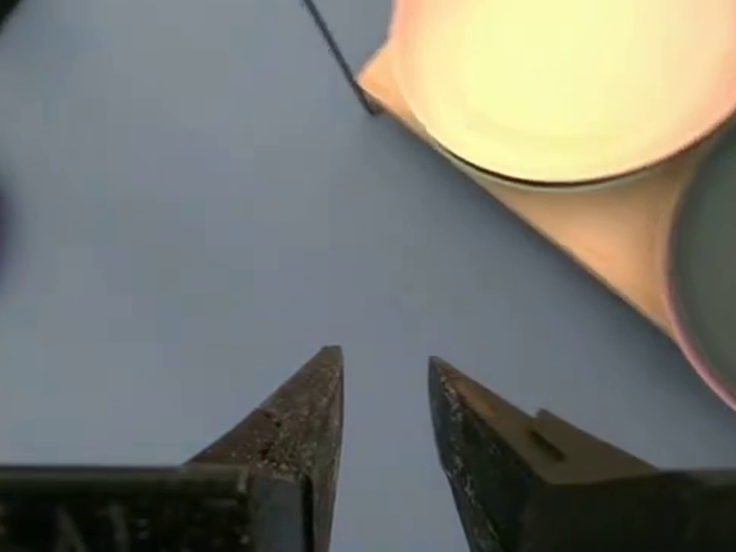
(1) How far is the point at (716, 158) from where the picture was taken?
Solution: 26.2 cm
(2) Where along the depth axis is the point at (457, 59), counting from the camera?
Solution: 31.6 cm
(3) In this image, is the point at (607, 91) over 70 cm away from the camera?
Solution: no
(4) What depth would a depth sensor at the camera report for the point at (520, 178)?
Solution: 28.6 cm
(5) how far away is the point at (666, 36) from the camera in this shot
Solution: 27.8 cm
